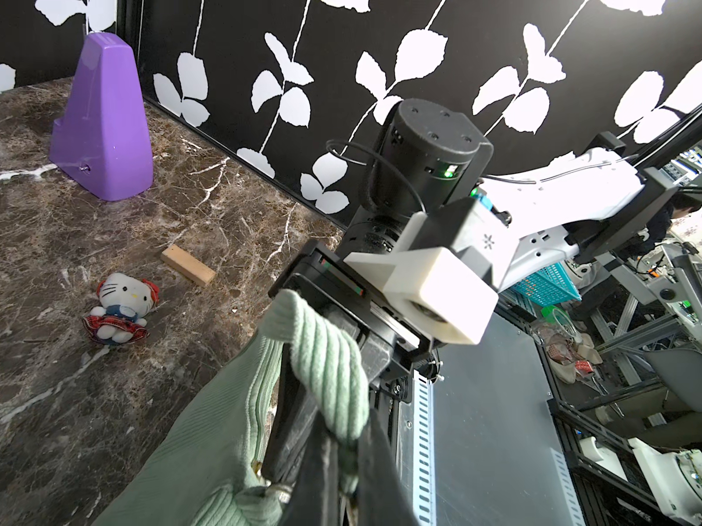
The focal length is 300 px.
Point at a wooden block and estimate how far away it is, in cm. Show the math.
Location: (176, 256)
Edge pixels: (165, 250), (210, 280)
Apparent span = sqrt((210 - 165)**2 + (280 - 250)**2) = 54 px
True span ~ 7.7 cm
Depth = focal length * true span / apparent span = 300 * 7.7 / 54 = 42.8 cm
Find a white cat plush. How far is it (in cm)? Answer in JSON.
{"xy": [115, 324], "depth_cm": 32.0}
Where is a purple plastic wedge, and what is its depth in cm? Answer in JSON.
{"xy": [100, 148], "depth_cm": 40.2}
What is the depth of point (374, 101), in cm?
63.2
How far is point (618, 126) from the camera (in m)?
0.573
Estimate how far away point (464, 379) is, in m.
0.636
